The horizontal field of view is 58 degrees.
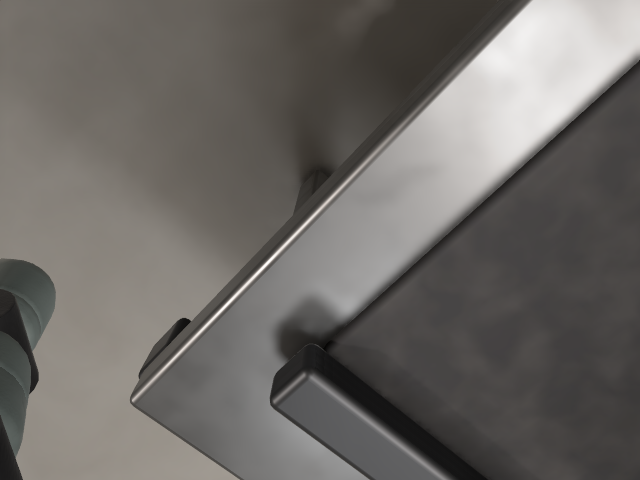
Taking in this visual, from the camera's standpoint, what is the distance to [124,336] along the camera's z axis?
1.631m

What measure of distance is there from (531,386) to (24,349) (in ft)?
1.722

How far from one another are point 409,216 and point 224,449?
32.9cm

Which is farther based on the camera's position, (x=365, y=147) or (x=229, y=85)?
(x=229, y=85)

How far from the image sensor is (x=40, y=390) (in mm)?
1725

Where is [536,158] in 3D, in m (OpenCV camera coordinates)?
(0.175, -0.066, 0.467)

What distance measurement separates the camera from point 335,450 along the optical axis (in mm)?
532

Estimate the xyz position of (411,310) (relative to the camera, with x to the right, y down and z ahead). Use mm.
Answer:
(83, 64, 525)

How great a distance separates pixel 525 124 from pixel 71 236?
4.366 feet

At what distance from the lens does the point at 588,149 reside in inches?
18.04

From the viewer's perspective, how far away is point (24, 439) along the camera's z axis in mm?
1807

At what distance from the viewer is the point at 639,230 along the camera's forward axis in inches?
19.02

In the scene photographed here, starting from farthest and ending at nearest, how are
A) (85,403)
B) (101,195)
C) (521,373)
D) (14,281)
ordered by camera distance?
(85,403) → (101,195) → (521,373) → (14,281)

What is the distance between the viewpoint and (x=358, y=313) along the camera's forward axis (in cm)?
54.7

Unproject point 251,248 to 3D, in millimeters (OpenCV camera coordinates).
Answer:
(-178, 22, 1500)

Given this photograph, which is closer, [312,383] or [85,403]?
[312,383]

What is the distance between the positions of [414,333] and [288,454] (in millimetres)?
208

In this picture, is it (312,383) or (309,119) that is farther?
(309,119)

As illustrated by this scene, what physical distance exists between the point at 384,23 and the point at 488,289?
91.3cm

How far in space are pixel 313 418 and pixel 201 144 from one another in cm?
100.1

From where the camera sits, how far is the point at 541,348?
0.534 metres

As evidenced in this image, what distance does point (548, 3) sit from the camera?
43.1cm

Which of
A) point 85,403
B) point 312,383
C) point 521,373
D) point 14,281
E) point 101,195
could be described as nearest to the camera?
point 14,281
